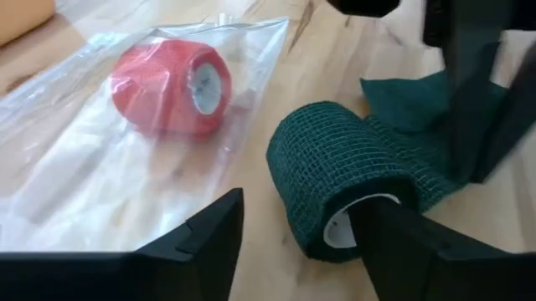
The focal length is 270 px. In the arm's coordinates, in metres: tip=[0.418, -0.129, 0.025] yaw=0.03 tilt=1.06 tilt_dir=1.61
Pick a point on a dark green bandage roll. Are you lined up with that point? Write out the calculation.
Dark green bandage roll: at (336, 184)
Where the gripper would land if it went straight down: (295, 200)
Offset right in the image ~ 0.013 m
Offset up in the image ~ -0.004 m
Image right, in the arm's axes = (cos(yaw), sin(yaw)) = (cos(0.03), sin(0.03)) = (1.000, 0.030)
Image up, in the arm's axes = (-sin(yaw), cos(yaw)) = (-0.030, 1.000)
Move = offset right * image right + offset up * image up = 0.013 * (1.000, 0.030) + (-0.004) * (-0.030, 1.000) = (0.013, -0.004) m
Target = tip + move = (0.418, -0.129) + (0.013, -0.004) = (0.431, -0.133) m
Distance to move = sqrt(0.013**2 + (-0.004)**2) = 0.014 m
Lined up (within 0.02 m)? 0.014 < 0.02, so yes
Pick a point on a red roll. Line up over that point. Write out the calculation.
Red roll: at (172, 88)
Where the gripper would land if it went straight down: (295, 200)
Offset right in the image ~ -0.065 m
Offset up in the image ~ 0.069 m
Image right, in the arm's axes = (cos(yaw), sin(yaw)) = (cos(0.03), sin(0.03)) = (1.000, 0.030)
Image up, in the arm's axes = (-sin(yaw), cos(yaw)) = (-0.030, 1.000)
Move = offset right * image right + offset up * image up = -0.065 * (1.000, 0.030) + 0.069 * (-0.030, 1.000) = (-0.067, 0.067) m
Target = tip + move = (0.418, -0.129) + (-0.067, 0.067) = (0.351, -0.062) m
Distance to move = sqrt((-0.067)**2 + 0.067**2) = 0.095 m
Lined up before the move (within 0.02 m)? 0.095 >= 0.02, so no
